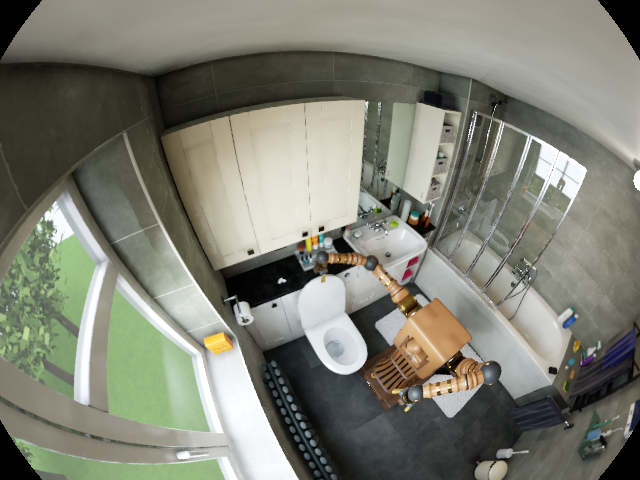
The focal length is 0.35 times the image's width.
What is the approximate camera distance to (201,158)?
739 millimetres

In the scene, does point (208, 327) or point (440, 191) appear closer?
point (208, 327)

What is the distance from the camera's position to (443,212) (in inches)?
67.91

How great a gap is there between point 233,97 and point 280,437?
157.6 centimetres

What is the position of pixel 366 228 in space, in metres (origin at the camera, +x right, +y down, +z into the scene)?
(0.369, -0.091, 1.728)

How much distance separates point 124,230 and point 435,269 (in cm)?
234.2

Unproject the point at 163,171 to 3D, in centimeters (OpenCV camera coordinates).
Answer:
(-56.6, -24.8, 63.5)

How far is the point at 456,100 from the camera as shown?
113.6 cm

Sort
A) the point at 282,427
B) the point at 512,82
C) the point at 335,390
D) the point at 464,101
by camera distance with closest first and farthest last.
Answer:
the point at 512,82, the point at 282,427, the point at 464,101, the point at 335,390

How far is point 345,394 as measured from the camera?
1.528 meters

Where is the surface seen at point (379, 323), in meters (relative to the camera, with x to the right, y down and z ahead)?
(0.585, 0.821, 2.017)

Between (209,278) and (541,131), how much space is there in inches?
103.93

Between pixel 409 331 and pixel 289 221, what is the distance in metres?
0.856

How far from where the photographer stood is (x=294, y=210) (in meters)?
1.114

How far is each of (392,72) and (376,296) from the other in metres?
1.901

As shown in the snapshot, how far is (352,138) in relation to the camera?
0.995 m

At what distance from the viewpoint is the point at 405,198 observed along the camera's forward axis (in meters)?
1.810

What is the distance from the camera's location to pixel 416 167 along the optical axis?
1491mm

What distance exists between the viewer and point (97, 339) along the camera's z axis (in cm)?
27.4

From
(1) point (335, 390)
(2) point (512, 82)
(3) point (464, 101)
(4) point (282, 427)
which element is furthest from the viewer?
(1) point (335, 390)

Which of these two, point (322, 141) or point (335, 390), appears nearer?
point (322, 141)

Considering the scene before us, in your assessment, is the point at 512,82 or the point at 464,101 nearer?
the point at 512,82

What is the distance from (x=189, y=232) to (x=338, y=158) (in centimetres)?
77.8
